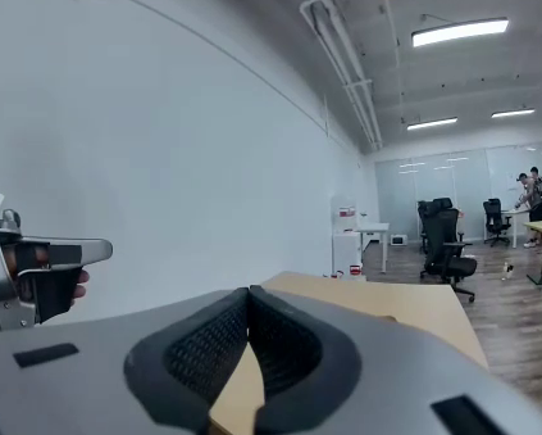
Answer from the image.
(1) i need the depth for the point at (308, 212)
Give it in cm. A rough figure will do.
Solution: ~167cm
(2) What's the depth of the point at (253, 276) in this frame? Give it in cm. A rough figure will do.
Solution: ~106cm
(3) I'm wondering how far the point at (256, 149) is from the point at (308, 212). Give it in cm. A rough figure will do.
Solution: ~79cm
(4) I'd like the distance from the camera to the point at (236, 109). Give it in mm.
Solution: ~929mm
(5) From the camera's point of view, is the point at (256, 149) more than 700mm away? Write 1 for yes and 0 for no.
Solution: 1
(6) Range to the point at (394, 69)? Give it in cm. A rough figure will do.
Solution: ~253cm
